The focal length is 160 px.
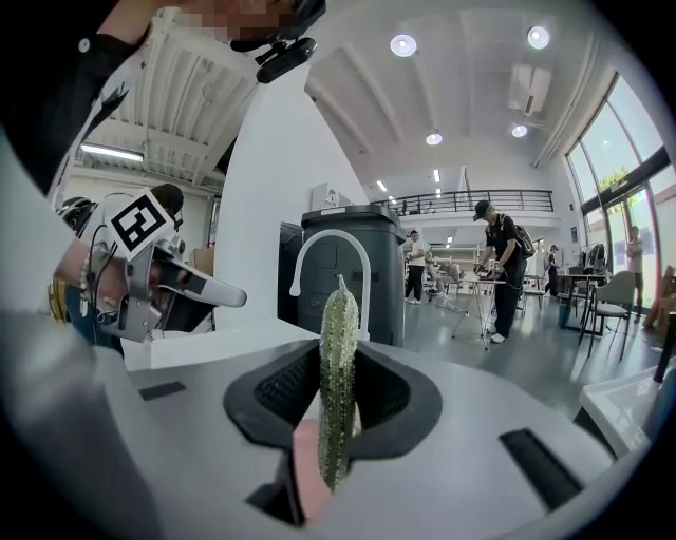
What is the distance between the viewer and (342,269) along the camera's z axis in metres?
0.755

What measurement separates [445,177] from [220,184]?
251.02 inches

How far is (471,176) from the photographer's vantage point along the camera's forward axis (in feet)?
12.541

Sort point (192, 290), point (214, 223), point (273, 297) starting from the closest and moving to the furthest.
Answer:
point (192, 290) < point (273, 297) < point (214, 223)

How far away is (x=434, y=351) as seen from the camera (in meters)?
1.279

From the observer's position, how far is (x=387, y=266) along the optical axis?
70.0 centimetres

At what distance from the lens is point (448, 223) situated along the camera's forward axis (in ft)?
15.148

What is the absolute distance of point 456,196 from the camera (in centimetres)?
438.0

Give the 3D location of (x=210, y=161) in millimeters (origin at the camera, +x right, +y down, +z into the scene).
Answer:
(-2076, -1682, 1941)

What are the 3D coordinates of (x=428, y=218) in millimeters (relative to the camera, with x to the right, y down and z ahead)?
(3179, -1562, 4977)

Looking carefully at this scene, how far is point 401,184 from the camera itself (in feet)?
17.163

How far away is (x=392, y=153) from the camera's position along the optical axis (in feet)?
15.329

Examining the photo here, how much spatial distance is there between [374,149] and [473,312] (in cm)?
561.7

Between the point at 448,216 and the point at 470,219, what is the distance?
75.5 centimetres

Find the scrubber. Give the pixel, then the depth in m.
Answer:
(339,368), 0.079 m

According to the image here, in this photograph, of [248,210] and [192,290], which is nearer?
[192,290]

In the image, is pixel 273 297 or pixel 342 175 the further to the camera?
pixel 342 175

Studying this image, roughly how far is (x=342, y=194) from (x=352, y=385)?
2798 millimetres
